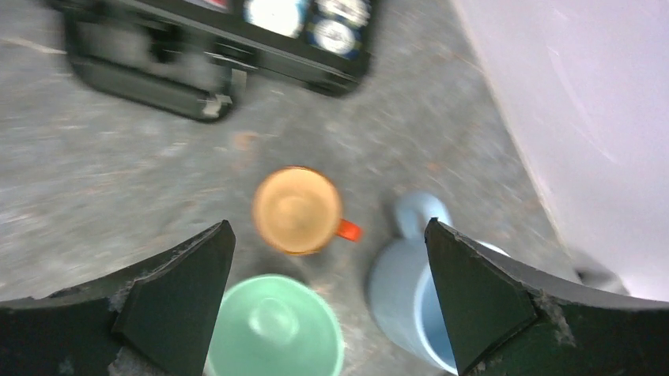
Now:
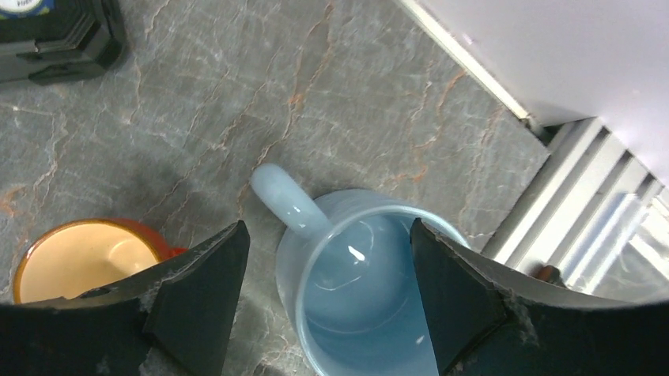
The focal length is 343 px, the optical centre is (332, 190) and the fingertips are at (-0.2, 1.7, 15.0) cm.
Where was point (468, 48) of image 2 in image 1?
[545, 194]
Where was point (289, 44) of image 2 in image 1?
[442, 133]
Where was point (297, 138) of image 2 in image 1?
[424, 190]
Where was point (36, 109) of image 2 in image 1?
[289, 98]
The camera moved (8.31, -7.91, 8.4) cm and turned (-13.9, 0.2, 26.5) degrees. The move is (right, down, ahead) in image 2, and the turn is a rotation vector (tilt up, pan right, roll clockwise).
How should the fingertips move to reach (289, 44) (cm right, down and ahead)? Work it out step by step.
In image 1: (442, 133)
Lens distortion: small
Corrected for the turn = (442, 133) rotated by (13.9, -0.2, -26.5) degrees = (390, -3)
Shift in x = 390 − 289 = 101 px
Pixels from centre = 390 − 332 = 58 px
Depth = (focal length × move right − pixels from centre × move ahead) / shift = (343 × 8.31 − 58 × 8.4) / 101 = (2850.33 − 487.2) / 101 = 2363.13 / 101 = 23.4 cm
Right of the camera ≈ -3.0 cm
Down from the camera ≈ -10.1 cm
From the fingertips = (right, down, depth) − fingertips = (-3.0, -10.1, 23.4) − (-0.2, 1.7, 15.0) = (-2.8, -11.8, 8.4) cm
Is that point where the fingertips would close? no
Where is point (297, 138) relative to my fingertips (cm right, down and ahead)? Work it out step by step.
In image 1: (424, 190)
Lens distortion: small
Corrected for the turn = (424, 190) rotated by (13.9, -0.2, -26.5) degrees = (397, 65)
Shift in x = 397 − 297 = 100 px
Pixels from centre = 397 − 332 = 65 px
Depth = (focal length × move right − pixels from centre × move ahead) / shift = (343 × 8.31 − 65 × 8.4) / 100 = (2850.33 − 546) / 100 = 2304.33 / 100 = 23.0 cm
Right of the camera = (x − centre x) × depth / focal length = (297 − 332) × 23.0 / 343 = -2.3 cm
Down from the camera = (y − centre y) × depth / focal length = (138 − 190) × 23.0 / 343 = -3.5 cm
From the fingertips = (right, down, depth) − fingertips = (-2.3, -3.5, 23.0) − (-0.2, 1.7, 15.0) = (-2.1, -5.2, 8.0) cm
Is that point where the fingertips would close? no
